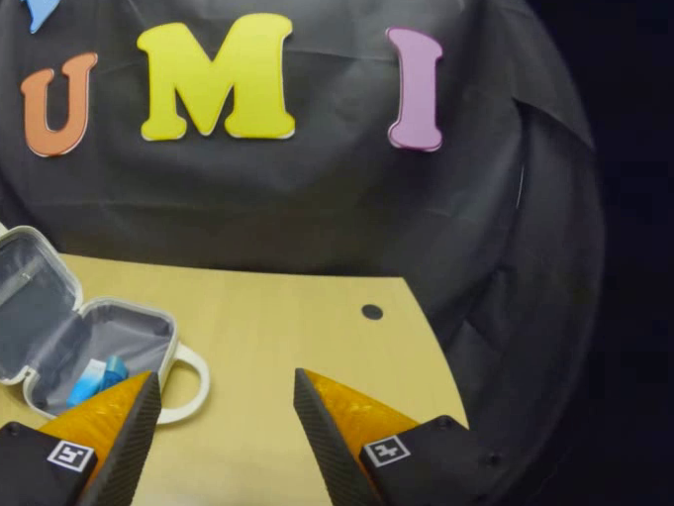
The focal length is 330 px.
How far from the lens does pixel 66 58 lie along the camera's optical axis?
45.5 cm

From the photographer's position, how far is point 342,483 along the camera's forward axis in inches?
3.20

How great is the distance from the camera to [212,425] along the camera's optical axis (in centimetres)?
39.2

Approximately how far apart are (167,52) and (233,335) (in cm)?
71.2

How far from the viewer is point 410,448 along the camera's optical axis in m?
0.08

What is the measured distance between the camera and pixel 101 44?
467 mm

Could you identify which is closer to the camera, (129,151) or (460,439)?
(460,439)

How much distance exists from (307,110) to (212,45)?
267 mm

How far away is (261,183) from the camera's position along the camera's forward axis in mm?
695

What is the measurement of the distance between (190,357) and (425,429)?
0.48 metres

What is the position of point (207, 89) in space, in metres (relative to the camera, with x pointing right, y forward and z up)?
(-0.244, 0.582, 0.407)

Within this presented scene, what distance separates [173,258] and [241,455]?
0.60 meters

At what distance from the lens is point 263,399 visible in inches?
18.26

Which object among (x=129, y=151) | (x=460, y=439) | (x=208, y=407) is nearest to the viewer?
(x=460, y=439)

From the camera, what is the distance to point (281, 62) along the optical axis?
0.58 meters

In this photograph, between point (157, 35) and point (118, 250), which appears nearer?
point (157, 35)

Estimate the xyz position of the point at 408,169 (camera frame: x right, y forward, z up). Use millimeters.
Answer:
(179, 737, 215)

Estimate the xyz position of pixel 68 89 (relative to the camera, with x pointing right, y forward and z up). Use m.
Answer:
(-0.596, 0.496, 0.484)

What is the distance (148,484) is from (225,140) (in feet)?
2.42

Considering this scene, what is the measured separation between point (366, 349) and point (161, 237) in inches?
22.60

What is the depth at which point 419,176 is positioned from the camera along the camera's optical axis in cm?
75.0

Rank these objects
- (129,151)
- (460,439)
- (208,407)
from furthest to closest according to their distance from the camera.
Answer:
(129,151) > (208,407) > (460,439)
